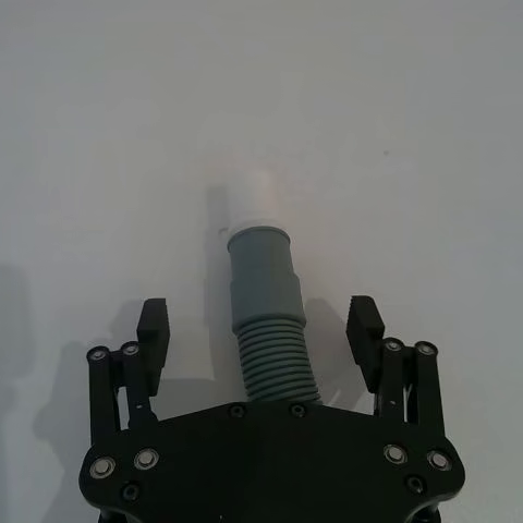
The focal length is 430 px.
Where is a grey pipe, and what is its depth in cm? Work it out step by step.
Location: (266, 349)
Opposite edges: (232, 325), (303, 312)
Apparent size = √((303 - 232)² + (325 - 312)²) = 72 px
True size ≈ 2.6 cm
Depth = focal length × true size / apparent size = 430 × 2.6 / 72 = 15.5 cm
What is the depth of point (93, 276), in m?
0.184
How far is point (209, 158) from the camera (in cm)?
21.1
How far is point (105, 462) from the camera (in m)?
0.106
